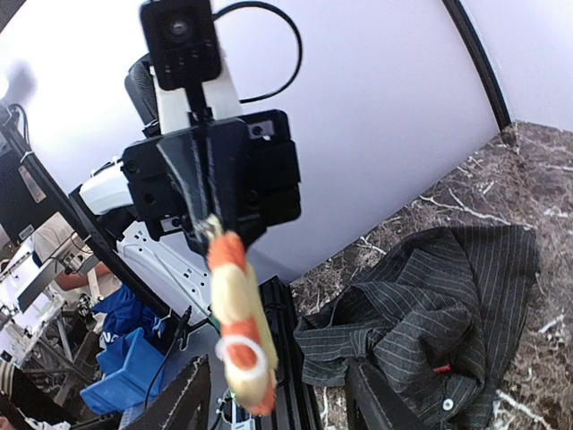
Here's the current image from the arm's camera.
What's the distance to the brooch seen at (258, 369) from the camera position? 67 mm
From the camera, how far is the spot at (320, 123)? 598 mm
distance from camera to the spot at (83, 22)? 468 mm
